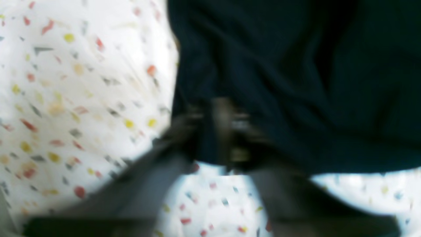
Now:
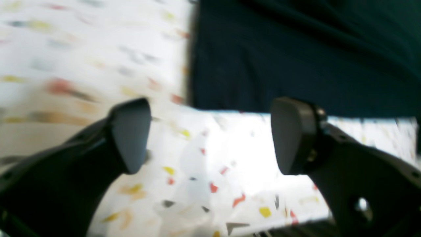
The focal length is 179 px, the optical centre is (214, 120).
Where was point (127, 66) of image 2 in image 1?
[114, 172]
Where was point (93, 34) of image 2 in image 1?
[89, 154]
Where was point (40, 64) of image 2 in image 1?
[67, 180]
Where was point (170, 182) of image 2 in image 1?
out of view
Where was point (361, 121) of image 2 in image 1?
[382, 174]
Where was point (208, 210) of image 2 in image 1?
out of view
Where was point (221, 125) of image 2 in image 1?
[192, 204]
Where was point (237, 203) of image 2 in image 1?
out of view
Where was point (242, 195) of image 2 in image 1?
out of view
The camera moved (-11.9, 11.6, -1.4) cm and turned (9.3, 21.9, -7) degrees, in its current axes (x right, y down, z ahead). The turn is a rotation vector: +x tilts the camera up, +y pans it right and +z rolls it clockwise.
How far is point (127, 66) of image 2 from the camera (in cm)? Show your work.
In image 1: (114, 172)
Lens distortion: small
With the camera's turn undone = (114, 172) rotated by (-9.3, -21.9, 7) degrees = (-35, 211)
Disparity in x = -35 - 127 = -162 px
Pixels from centre = -35 - 214 = -249 px
Depth = (focal length × move right - pixels from centre × move ahead) / disparity = (179 × (-11.9) - (-249) × (-1.4)) / (-162) = (-2130.1 - 348.6) / (-162) = -2478.7 / (-162) = 15.3 cm
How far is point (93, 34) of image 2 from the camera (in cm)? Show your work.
In image 1: (89, 154)
Lens distortion: small
With the camera's turn undone = (89, 154) rotated by (-9.3, -21.9, 7) degrees = (-82, 182)
Disparity in x = -82 - 93 = -175 px
Pixels from centre = -82 - 214 = -296 px
Depth = (focal length × move right - pixels from centre × move ahead) / disparity = (179 × (-11.9) - (-296) × (-1.4)) / (-175) = (-2130.1 - 414.4) / (-175) = -2544.5 / (-175) = 14.5 cm
